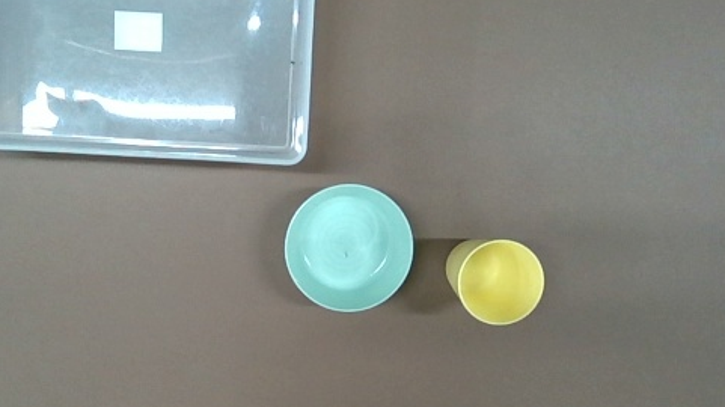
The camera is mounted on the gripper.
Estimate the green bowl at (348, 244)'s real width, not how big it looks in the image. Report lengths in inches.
4.8 inches
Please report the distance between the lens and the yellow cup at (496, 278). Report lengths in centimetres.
56.2 centimetres
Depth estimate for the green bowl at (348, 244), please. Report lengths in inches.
23.1 inches
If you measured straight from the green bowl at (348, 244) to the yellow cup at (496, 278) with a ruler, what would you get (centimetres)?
14.7 centimetres
